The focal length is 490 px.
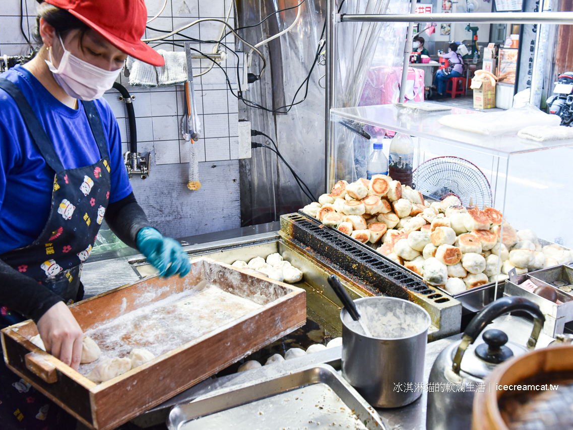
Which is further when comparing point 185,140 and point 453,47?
point 453,47

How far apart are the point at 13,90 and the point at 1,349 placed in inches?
27.7

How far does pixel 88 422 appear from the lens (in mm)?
1058

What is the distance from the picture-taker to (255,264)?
223 centimetres

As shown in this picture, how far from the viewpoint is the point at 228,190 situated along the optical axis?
3.34m

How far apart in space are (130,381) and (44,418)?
1.66ft

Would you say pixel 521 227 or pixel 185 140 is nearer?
pixel 521 227

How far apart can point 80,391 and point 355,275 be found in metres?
1.13

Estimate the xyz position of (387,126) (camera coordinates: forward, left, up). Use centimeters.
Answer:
(205, -42, 37)

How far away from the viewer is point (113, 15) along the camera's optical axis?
124 centimetres

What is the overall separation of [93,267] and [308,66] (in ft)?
7.38

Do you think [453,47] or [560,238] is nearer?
[560,238]

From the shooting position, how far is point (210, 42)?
115 inches

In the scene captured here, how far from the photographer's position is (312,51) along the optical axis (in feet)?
11.8

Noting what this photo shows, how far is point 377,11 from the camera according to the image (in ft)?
9.12

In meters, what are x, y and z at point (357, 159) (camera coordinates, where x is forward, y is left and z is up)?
(2.77, -0.40, 0.32)

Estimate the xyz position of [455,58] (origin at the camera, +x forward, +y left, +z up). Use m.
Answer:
(13.54, -4.72, 4.35)

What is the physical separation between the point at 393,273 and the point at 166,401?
0.95 metres

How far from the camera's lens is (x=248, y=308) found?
1604mm

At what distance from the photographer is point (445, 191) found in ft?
8.40

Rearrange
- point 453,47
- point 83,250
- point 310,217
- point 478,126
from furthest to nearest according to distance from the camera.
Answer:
point 453,47, point 310,217, point 478,126, point 83,250

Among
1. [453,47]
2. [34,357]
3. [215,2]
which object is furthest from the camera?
[453,47]

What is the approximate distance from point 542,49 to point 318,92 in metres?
8.16
